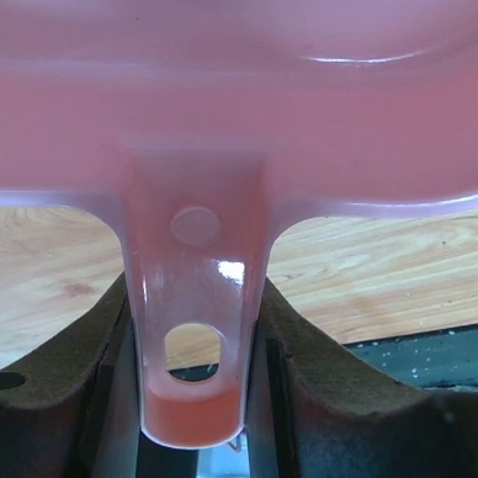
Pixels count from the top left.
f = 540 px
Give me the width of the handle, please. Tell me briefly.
Roughly 2.5 centimeters.
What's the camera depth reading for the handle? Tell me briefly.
It's about 9.5 centimeters away.
